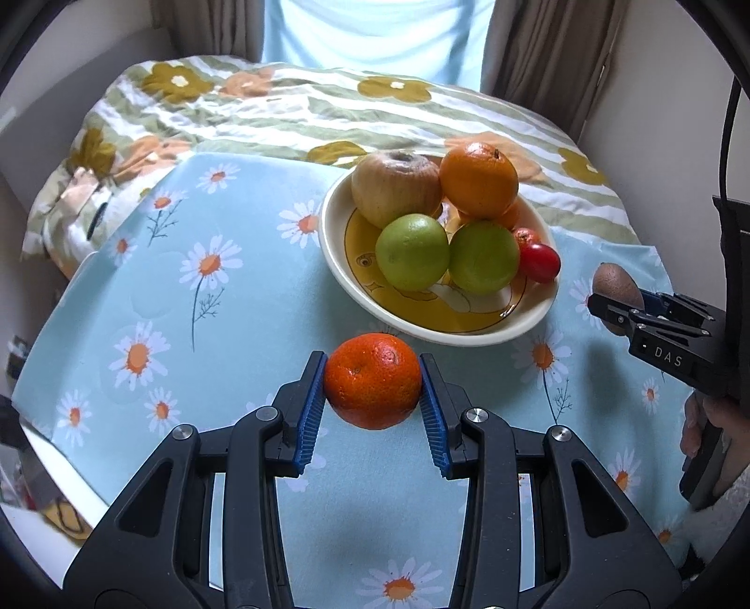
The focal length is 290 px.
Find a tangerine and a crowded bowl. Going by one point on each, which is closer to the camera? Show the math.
Tangerine: pixel (373, 380), depth ~ 9.5 cm
Crowded bowl: pixel (500, 322), depth ~ 19.9 cm
Depths: 9.5 < 19.9
Closer to the camera: tangerine
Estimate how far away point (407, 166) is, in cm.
19.2
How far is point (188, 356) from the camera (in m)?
0.18
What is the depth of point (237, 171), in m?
0.29
